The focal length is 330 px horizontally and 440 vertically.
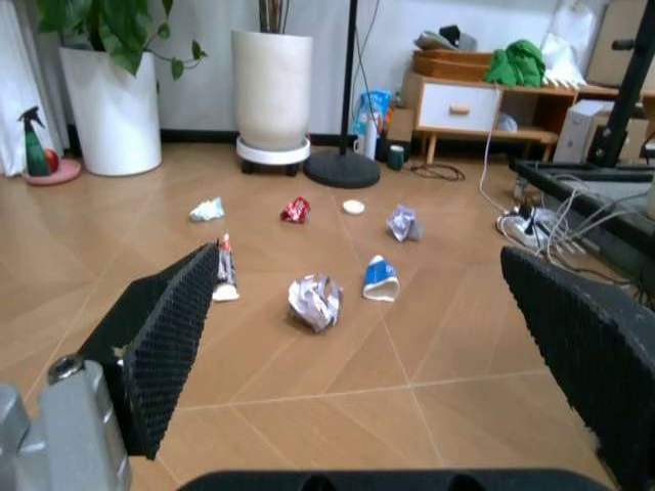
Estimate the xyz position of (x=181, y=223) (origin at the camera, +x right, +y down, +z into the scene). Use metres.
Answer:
(-0.542, -0.067, 1.251)

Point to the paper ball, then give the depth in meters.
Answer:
(315, 301), 0.827 meters

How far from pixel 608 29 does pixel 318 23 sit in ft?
6.38

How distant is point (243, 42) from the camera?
1489 mm

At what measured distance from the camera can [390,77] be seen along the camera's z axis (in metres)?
2.14

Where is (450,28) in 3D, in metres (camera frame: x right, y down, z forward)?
(0.727, -0.940, 1.873)

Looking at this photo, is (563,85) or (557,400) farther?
(563,85)

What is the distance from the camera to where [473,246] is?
4.252ft

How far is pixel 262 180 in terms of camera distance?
165.1 centimetres

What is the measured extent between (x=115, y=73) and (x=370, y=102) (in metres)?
1.36

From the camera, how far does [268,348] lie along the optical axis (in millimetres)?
814

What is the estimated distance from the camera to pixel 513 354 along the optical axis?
2.847 feet

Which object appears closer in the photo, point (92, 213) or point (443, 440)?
point (443, 440)

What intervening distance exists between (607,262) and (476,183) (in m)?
0.72

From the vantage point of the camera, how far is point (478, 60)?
6.159ft

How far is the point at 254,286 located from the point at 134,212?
65.0 centimetres

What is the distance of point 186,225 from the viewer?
1.25m

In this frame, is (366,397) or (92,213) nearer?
(366,397)
